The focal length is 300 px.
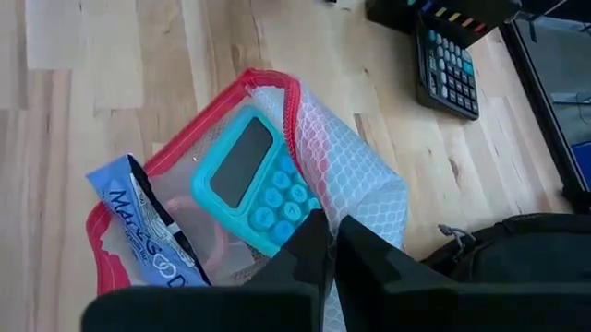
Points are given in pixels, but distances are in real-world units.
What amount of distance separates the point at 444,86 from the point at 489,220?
0.189 m

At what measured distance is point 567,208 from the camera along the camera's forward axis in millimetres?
460

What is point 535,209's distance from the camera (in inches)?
17.05

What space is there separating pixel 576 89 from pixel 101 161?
3.288 metres

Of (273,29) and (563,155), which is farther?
(563,155)

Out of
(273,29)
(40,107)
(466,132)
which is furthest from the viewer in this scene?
(466,132)

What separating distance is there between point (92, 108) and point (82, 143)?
0.109 feet

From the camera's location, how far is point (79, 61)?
26.5cm

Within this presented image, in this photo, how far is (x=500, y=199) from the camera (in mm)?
412

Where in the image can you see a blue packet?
(138,217)

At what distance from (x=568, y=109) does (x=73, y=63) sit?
3.056 m

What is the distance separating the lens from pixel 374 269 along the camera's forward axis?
0.206ft

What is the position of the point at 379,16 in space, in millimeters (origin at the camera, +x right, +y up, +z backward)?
(115, 210, -411)

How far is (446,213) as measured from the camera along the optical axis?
370 millimetres

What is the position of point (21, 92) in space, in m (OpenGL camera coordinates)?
(-0.226, 0.062, -0.242)

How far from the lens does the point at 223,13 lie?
333 mm

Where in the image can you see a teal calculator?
(254, 180)

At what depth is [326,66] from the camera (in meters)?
0.366
